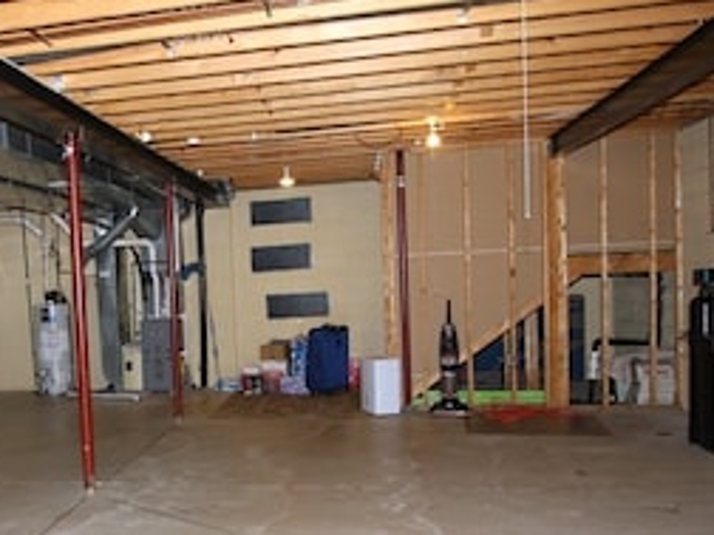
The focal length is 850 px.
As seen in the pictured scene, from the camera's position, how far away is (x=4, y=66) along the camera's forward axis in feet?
13.4

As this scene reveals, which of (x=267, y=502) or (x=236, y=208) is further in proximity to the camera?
(x=236, y=208)

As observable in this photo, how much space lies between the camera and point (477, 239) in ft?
30.0

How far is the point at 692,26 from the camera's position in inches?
193

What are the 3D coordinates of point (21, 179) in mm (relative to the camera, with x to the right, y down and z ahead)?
(-2857, -780, 6938)

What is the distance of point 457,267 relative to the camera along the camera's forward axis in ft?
30.2

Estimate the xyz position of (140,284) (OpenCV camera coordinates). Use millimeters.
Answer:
(-2704, 197, 10375)

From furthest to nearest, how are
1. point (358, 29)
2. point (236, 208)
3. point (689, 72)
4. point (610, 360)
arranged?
point (236, 208)
point (610, 360)
point (689, 72)
point (358, 29)

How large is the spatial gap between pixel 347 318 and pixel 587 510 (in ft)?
18.9

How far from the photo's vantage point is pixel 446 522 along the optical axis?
15.2 feet

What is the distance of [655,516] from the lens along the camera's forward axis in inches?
191

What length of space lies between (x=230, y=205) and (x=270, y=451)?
4.60 meters

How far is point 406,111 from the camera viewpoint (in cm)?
668

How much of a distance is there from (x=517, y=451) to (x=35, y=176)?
171 inches

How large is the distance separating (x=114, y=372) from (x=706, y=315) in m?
6.00

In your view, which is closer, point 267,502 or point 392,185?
point 267,502

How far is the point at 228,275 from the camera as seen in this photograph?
1048 centimetres

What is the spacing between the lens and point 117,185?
8124mm

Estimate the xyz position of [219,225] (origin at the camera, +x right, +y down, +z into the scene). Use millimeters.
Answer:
(-1716, -527, 10530)

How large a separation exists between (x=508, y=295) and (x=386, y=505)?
4460 mm

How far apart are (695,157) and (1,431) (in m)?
6.55

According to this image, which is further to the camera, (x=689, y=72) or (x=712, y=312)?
(x=712, y=312)

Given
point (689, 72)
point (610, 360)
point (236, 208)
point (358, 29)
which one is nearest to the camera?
point (358, 29)
